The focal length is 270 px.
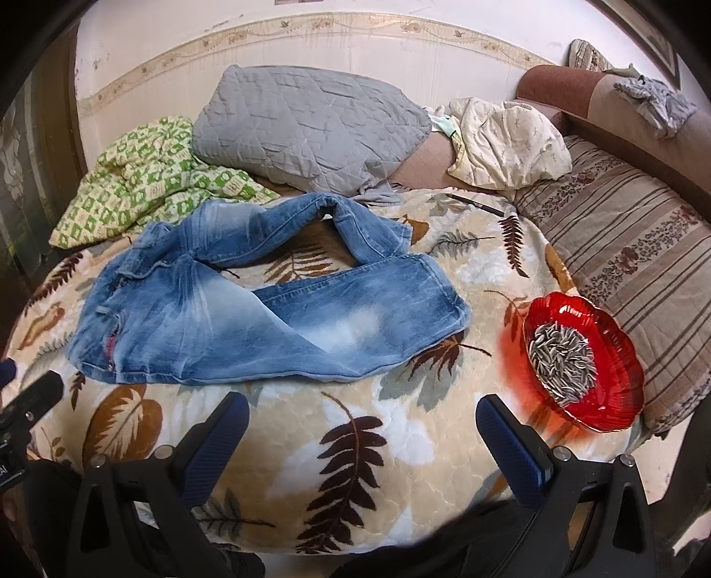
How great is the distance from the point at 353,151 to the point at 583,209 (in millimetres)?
512

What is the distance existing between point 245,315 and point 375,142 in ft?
1.58

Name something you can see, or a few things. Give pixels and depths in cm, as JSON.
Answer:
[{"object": "leaf blanket", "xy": [356, 467], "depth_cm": 20.6}]

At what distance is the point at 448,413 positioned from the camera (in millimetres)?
240

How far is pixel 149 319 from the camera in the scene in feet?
0.86

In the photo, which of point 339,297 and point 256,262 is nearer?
point 339,297

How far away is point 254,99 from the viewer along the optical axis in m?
0.49

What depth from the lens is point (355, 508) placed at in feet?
0.61

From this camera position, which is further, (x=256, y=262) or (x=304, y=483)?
(x=256, y=262)

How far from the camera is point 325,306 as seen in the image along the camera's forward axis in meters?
0.33

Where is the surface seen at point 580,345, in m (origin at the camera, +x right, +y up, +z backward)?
(0.305, -0.044, -0.285)

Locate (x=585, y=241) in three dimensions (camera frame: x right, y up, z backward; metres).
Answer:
(0.432, 0.138, -0.378)

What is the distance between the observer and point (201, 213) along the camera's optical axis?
38.3 centimetres

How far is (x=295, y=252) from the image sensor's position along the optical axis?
42.7cm

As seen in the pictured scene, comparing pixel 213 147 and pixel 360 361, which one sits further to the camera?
pixel 213 147

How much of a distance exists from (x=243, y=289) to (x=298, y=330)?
0.259 ft

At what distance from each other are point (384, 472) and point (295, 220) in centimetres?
31.2

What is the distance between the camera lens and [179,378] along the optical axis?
0.23 meters
